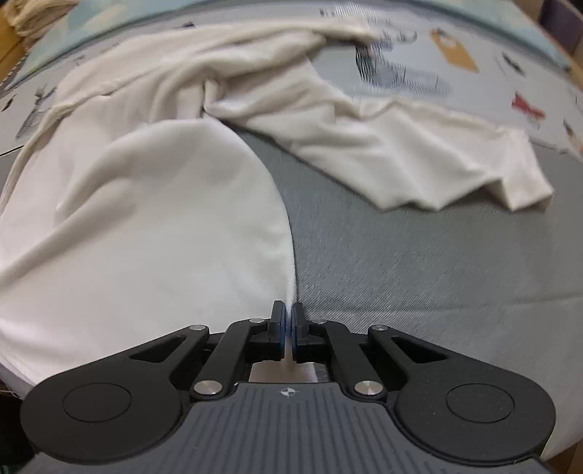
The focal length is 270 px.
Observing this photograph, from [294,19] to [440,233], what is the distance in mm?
388

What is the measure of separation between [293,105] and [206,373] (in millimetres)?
228

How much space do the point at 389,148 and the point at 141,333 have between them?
0.241m

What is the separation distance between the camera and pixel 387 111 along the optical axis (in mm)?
236

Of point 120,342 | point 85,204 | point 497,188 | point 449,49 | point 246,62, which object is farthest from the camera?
point 449,49

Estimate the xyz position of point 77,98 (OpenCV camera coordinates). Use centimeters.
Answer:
(-30.3, -20.9, 26.6)

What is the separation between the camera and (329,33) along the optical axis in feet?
0.947

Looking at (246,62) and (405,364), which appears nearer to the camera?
(405,364)

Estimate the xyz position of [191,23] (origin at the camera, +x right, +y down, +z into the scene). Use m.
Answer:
(-0.174, -0.399, 0.355)

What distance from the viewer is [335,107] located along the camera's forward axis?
22.5cm

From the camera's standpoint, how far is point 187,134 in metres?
0.179

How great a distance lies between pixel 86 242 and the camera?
17.6 centimetres

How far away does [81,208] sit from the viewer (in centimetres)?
17.4

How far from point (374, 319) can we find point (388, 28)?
43.1 centimetres

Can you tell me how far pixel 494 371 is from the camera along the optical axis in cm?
5.2

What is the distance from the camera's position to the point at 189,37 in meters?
0.314

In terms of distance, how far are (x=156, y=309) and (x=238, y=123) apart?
171mm

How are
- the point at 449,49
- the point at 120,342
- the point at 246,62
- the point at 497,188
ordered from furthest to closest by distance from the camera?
the point at 449,49 > the point at 246,62 > the point at 497,188 > the point at 120,342

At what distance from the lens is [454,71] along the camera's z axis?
0.898ft

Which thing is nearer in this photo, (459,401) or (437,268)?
(459,401)

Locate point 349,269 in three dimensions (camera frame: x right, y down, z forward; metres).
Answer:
(0.043, 0.018, 0.187)

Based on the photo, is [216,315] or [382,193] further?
[382,193]

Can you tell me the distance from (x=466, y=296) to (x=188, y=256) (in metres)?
0.203
